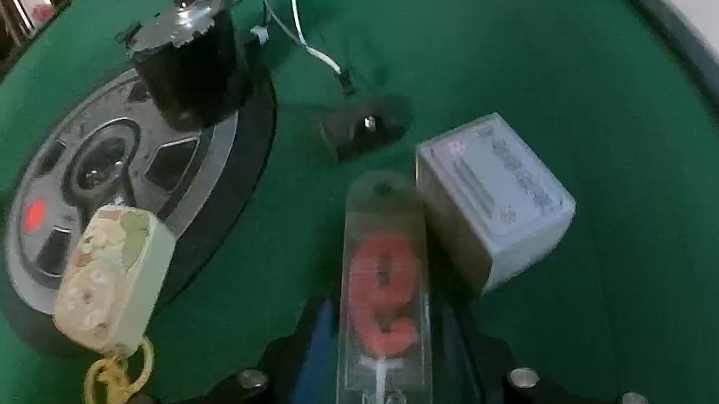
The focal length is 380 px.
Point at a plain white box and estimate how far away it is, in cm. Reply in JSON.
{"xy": [497, 208], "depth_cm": 11.5}
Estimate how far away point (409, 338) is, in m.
0.119
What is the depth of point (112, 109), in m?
0.213
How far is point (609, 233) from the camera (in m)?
0.145
